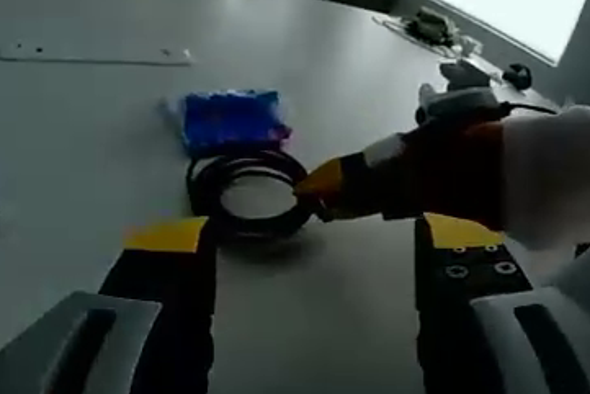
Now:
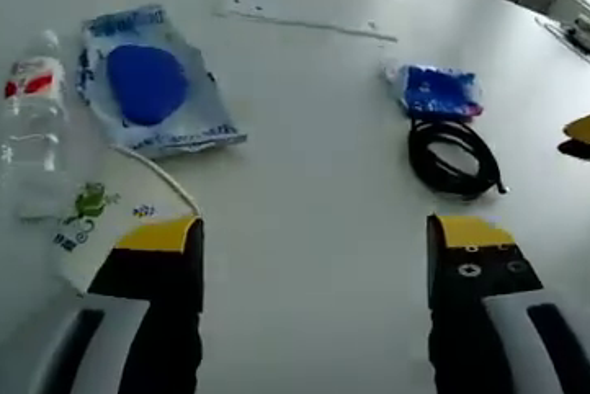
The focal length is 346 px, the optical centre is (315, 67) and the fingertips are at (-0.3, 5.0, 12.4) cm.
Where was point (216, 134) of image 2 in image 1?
out of view
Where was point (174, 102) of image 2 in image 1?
out of view
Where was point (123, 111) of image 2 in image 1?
out of view
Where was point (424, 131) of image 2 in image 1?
[209, 170]
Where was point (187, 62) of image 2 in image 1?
out of view
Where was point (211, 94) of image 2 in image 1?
out of view
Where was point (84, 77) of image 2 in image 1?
out of view
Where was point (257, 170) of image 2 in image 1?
[11, 245]
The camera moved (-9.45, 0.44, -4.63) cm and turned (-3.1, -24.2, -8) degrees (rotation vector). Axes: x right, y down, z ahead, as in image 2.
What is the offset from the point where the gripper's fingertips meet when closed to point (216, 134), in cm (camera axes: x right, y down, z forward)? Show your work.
In image 1: out of view, so can't triangulate
Depth ≈ 26.9 cm
Right of the camera ≈ -8.0 cm
Down from the camera ≈ 5.4 cm
Offset = (right, down, depth) - fingertips = (-8.0, 5.4, 26.9) - (-0.3, 5.0, 12.4) = (-7.7, 0.4, 14.5) cm
Would closing now pinch that exact spot? no
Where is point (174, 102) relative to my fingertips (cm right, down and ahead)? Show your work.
In image 1: out of view, so can't triangulate
Depth ≈ 28.8 cm
Right of the camera ≈ -12.6 cm
Down from the camera ≈ 3.1 cm
Offset = (right, down, depth) - fingertips = (-12.6, 3.1, 28.8) - (-0.3, 5.0, 12.4) = (-12.3, -1.9, 16.4) cm
Would closing now pinch that exact spot? no
